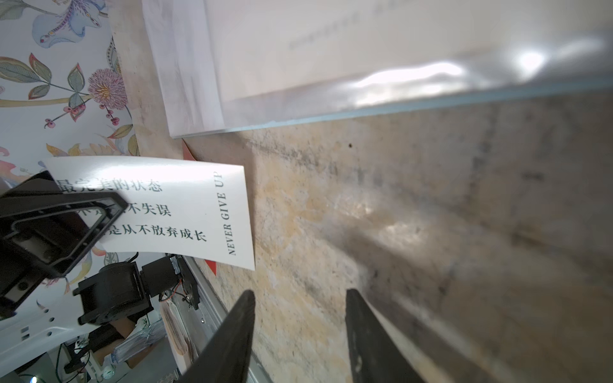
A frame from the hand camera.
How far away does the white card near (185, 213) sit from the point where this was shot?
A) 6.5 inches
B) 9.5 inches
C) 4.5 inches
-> A) 6.5 inches
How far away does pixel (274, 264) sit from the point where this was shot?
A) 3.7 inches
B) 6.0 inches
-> B) 6.0 inches
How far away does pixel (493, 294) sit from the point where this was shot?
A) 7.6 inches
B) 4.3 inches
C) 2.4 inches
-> C) 2.4 inches
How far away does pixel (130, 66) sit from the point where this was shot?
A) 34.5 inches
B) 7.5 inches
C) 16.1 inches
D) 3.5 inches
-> C) 16.1 inches
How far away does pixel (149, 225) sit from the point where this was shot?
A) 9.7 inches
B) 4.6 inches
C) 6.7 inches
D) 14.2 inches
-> C) 6.7 inches
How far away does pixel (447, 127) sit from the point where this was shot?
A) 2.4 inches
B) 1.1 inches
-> A) 2.4 inches
